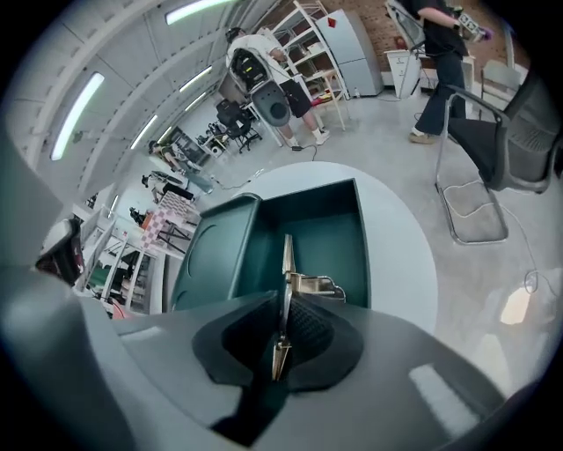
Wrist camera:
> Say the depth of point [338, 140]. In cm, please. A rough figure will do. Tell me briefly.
The camera sees point [338, 140] at a depth of 127 centimeters.
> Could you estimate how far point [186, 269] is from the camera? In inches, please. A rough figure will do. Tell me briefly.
The depth of point [186, 269] is 7 inches.
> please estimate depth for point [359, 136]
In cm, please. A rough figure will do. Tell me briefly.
Looking through the camera, point [359, 136] is about 113 centimeters away.
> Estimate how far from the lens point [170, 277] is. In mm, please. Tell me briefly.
The distance from the camera to point [170, 277] is 1939 millimeters.
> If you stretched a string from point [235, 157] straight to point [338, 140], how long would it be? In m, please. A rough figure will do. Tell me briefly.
The distance from point [235, 157] to point [338, 140] is 2.55 meters.
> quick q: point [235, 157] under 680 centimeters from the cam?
Yes.
